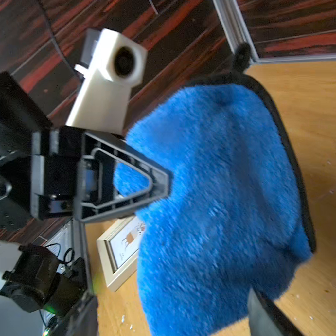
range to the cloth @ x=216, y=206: 124 millimeters
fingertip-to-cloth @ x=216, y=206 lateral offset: Right: 25 millimeters
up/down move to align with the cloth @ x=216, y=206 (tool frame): Up: 21 millimeters
